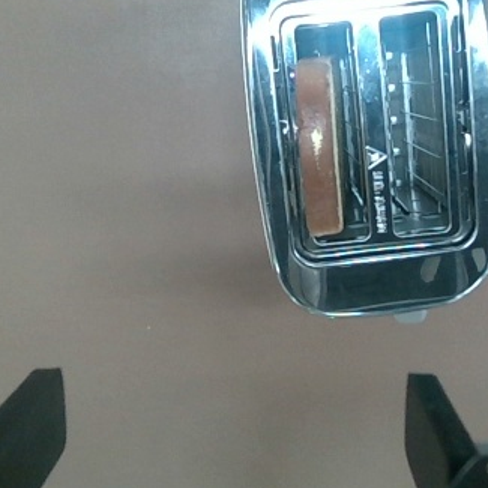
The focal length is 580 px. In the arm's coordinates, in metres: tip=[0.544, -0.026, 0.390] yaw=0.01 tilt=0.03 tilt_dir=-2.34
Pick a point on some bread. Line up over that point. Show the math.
Bread: at (320, 152)
Going straight down, the gripper lands at: (266, 221)
Offset right in the picture ≈ 0.032 m
Offset up in the picture ≈ 0.050 m
Picture right, in the arm's axes = (cos(yaw), sin(yaw)) = (cos(0.01), sin(0.01)) = (1.000, 0.010)
Picture up, in the arm's axes = (-sin(yaw), cos(yaw)) = (-0.010, 1.000)
Move = offset right * picture right + offset up * picture up = 0.032 * (1.000, 0.010) + 0.050 * (-0.010, 1.000) = (0.032, 0.050) m
Target = tip + move = (0.544, -0.026) + (0.032, 0.050) = (0.576, 0.024) m
Distance to move = sqrt(0.032^2 + 0.050^2) = 0.059 m
Already lined up (within 0.02 m)? 0.059 >= 0.02, so no
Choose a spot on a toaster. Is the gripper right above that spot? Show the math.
Toaster: at (370, 113)
Going straight down, the gripper lands at: (266, 221)
Offset right in the picture ≈ 0.067 m
Offset up in the picture ≈ 0.069 m
Picture right, in the arm's axes = (cos(yaw), sin(yaw)) = (cos(0.01), sin(0.01)) = (1.000, 0.010)
Picture up, in the arm's axes = (-sin(yaw), cos(yaw)) = (-0.010, 1.000)
Move = offset right * picture right + offset up * picture up = 0.067 * (1.000, 0.010) + 0.069 * (-0.010, 1.000) = (0.066, 0.070) m
Target = tip + move = (0.544, -0.026) + (0.066, 0.070) = (0.610, 0.044) m
Distance to move = sqrt(0.066^2 + 0.070^2) = 0.096 m
Lined up (within 0.02 m)? 0.096 >= 0.02, so no
